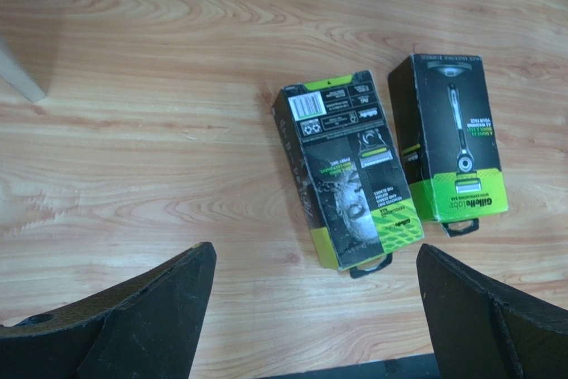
**Question:** Width across the black-and-lime razor pack at x=328, y=114, please. (in millimetres) Roughly is fine.
**Answer:** 107mm

**Question:** the depth at the black-and-lime razor pack at x=328, y=114? (in millimetres) Roughly is fine.
**Answer:** 351mm

